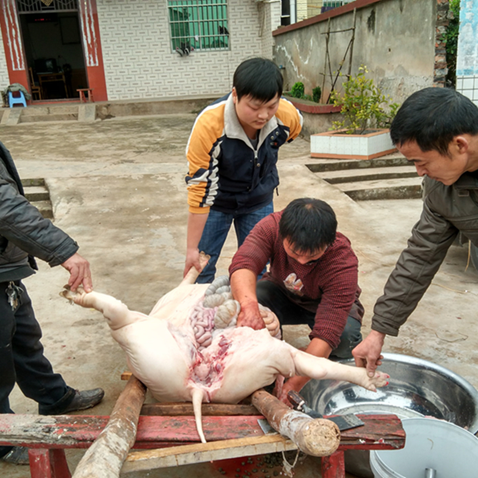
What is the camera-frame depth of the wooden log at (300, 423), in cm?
140.1
